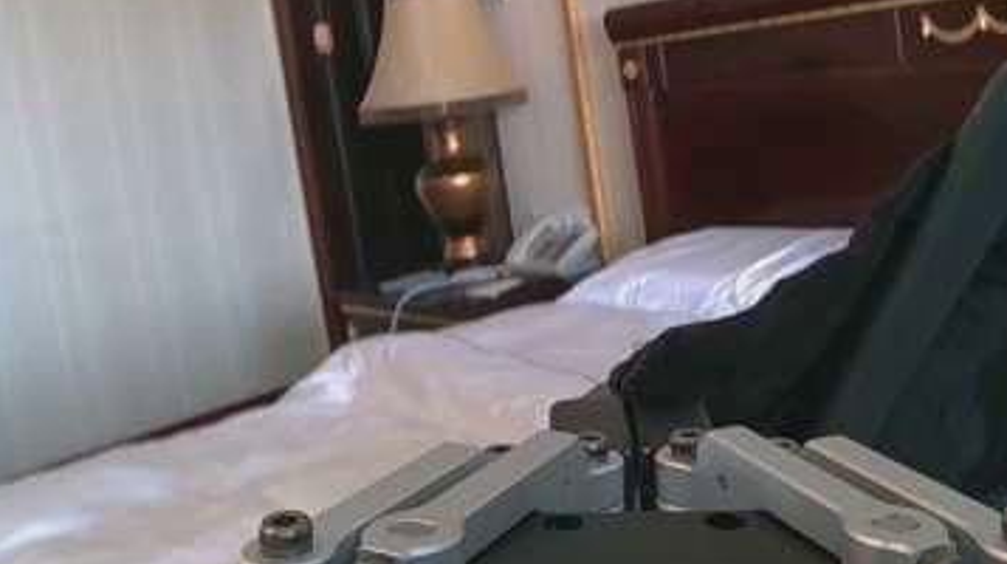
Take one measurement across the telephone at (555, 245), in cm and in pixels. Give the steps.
Physical size ≈ 20.6 cm
Opposite edges: (514, 245), (599, 245)
Size in the image = 599 − 514 = 85 px
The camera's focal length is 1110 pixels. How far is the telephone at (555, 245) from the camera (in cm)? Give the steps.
Depth = focal length × physical size ÷ size in the image = 1110 × 20.6 ÷ 85 = 269.0 cm
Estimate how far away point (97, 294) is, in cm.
359.0
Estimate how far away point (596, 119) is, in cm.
283.0
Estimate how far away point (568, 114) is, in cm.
291.5
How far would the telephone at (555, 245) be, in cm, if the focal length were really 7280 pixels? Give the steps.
Depth = focal length × physical size ÷ size in the image = 7280 × 20.6 ÷ 85 = 1764.3 cm
